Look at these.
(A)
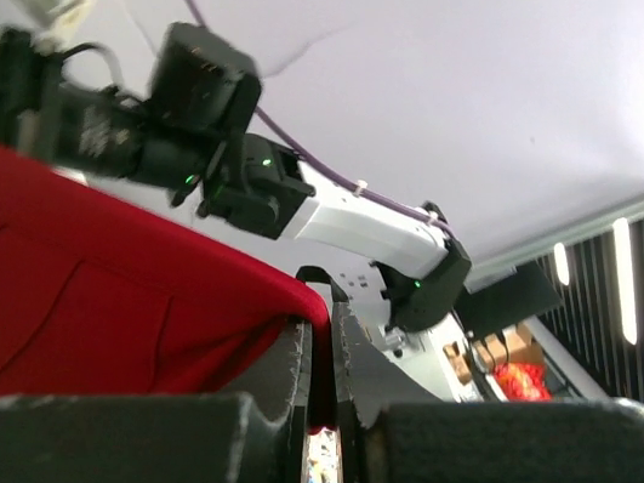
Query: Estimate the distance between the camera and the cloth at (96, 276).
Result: Close to 14.4 cm.
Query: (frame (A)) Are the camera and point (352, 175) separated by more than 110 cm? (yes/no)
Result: No.
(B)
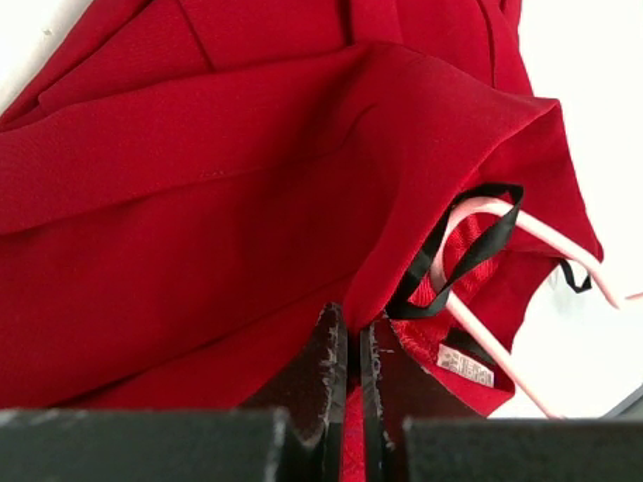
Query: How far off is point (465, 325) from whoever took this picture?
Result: 27.2 cm.
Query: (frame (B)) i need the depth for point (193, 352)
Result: Approximately 18.5 cm.
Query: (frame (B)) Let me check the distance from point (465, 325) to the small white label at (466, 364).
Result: About 2.0 cm.
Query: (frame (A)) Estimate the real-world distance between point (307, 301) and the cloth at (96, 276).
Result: Roughly 6.6 cm.
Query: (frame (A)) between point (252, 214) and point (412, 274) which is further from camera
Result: That's point (412, 274).
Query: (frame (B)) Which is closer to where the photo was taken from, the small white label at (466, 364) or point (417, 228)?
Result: Point (417, 228) is nearer.
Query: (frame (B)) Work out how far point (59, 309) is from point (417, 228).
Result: approx 10.8 cm
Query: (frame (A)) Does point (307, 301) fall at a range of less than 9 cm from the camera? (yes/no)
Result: No.
